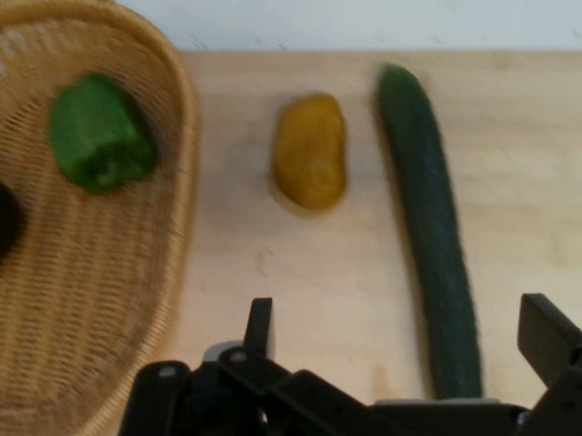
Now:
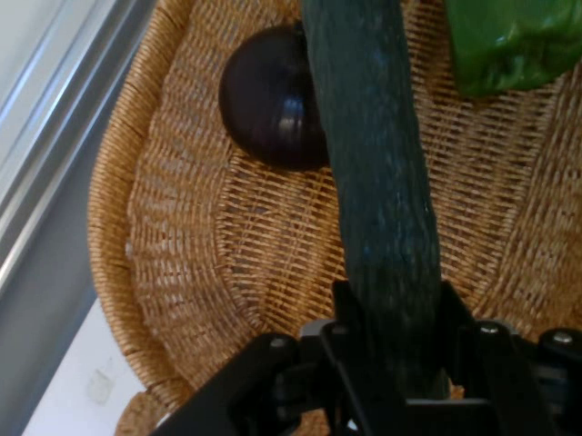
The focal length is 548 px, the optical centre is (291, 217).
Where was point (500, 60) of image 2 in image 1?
[92, 165]
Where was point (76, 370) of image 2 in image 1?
out of view
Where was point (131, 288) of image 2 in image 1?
out of view
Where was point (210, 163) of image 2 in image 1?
out of view
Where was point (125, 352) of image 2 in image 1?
out of view
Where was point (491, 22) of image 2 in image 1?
[75, 142]
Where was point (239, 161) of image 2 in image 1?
out of view
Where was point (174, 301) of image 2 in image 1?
out of view
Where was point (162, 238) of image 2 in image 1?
out of view
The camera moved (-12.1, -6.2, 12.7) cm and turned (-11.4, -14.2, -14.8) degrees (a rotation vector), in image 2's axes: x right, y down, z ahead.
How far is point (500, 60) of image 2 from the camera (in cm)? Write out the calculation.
In image 1: (92, 165)
Lens distortion: small
Corrected for the turn = (92, 165) rotated by (11.4, 14.2, 14.8) degrees = (263, 26)
Disparity in x = 263 − 500 = -237 px
Pixels from centre = 263 − 291 = -28 px
Depth = (focal length × move right − pixels from centre × move ahead) / disparity = (548 × (-12.1) − (-28) × 12.7) / (-237) = (-6630.8 − (-355.6)) / (-237) = -6275.2 / (-237) = 26.5 cm
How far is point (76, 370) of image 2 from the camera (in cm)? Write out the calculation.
In image 1: out of view, so can't triangulate
Estimated depth ≈ 38.1 cm
